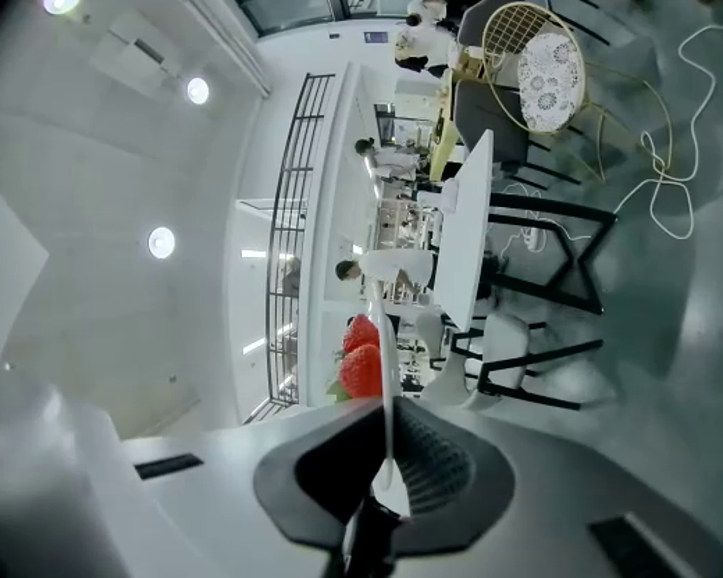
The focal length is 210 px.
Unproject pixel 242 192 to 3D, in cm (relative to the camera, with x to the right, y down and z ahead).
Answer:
(-280.1, -223.0, 444.1)

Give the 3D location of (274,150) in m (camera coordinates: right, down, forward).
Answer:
(-2.026, -3.102, 4.201)

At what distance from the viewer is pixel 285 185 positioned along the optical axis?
13.745ft

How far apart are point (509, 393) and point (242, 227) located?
21.432 ft

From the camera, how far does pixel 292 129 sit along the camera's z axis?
4.01 meters

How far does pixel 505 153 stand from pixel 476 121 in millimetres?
210

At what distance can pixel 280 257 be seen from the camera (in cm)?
437.1

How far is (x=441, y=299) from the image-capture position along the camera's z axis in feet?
3.48

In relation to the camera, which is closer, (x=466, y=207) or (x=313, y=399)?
(x=466, y=207)

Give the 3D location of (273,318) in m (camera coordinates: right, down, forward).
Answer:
(-1.969, 0.651, 4.557)

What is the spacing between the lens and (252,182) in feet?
14.34

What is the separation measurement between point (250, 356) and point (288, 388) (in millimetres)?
2446

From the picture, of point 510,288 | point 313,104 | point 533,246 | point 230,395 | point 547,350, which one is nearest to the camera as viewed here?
point 510,288

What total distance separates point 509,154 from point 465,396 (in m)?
1.25

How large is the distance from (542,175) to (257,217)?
6.73 meters

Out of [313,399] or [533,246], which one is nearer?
[533,246]

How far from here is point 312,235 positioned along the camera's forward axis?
3821 millimetres

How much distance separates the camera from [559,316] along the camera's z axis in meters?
0.93

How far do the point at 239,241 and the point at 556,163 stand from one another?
21.317 ft

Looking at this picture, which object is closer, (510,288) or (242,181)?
(510,288)

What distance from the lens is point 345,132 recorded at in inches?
145.39

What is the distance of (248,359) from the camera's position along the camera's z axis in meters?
6.16

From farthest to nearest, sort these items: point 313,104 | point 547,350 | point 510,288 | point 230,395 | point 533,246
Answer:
point 230,395, point 313,104, point 533,246, point 547,350, point 510,288
